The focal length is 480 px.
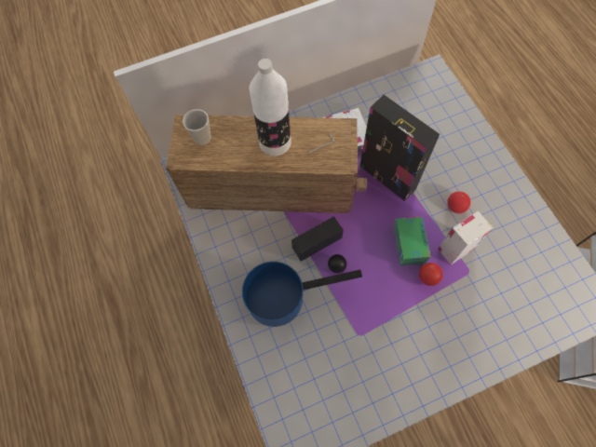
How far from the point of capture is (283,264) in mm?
1368

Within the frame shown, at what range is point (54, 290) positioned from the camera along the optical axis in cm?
222.0

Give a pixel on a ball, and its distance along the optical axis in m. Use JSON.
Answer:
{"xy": [337, 264], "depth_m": 1.395}

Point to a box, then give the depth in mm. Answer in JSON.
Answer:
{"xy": [396, 147], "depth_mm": 1339}

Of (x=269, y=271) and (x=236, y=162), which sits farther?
(x=269, y=271)

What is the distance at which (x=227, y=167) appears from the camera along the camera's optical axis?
1304 millimetres

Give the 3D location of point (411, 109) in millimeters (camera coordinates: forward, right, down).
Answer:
(1669, 393, -396)

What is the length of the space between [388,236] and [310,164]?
0.366 metres

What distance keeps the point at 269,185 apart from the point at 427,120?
2.120 ft

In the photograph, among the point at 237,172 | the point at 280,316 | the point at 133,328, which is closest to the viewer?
the point at 237,172

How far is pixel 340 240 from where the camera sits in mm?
1482

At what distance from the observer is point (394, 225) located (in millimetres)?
1474

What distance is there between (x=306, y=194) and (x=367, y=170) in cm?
27.0

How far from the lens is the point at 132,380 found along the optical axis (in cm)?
205.2

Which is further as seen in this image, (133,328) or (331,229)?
(133,328)

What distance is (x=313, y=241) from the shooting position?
1408mm

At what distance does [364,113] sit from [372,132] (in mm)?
321

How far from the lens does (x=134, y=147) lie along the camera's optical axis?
2513mm

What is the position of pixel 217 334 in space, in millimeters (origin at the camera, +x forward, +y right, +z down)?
(2118, -355, 491)

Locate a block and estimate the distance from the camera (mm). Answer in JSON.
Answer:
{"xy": [317, 238], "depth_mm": 1411}
